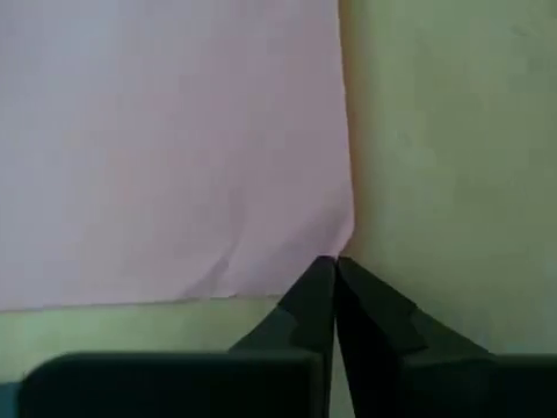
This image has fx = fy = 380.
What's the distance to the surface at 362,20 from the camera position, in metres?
Approximately 0.134 m.
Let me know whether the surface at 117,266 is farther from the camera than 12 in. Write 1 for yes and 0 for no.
0
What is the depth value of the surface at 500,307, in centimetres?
9.4 cm.
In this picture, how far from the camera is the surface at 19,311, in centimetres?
16.8 cm, roughly.
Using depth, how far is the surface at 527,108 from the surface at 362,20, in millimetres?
Straight line: 64 mm.
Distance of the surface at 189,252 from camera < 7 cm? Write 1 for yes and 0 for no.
0
